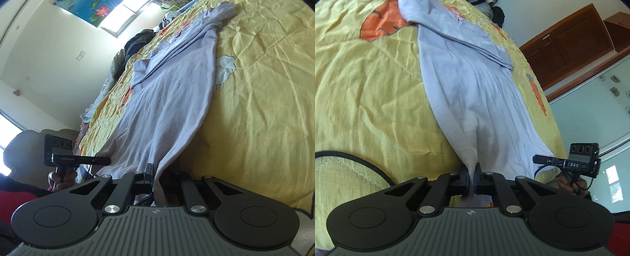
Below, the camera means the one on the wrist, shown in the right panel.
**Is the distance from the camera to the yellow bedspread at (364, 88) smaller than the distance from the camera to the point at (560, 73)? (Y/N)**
Y

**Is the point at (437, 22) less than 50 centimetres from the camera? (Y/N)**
Y

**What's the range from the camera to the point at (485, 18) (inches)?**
25.0 inches

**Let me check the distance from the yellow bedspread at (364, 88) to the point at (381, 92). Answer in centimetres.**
1.9 centimetres

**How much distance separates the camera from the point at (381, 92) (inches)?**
4.8 inches

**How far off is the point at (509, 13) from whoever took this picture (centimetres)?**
156.5 centimetres

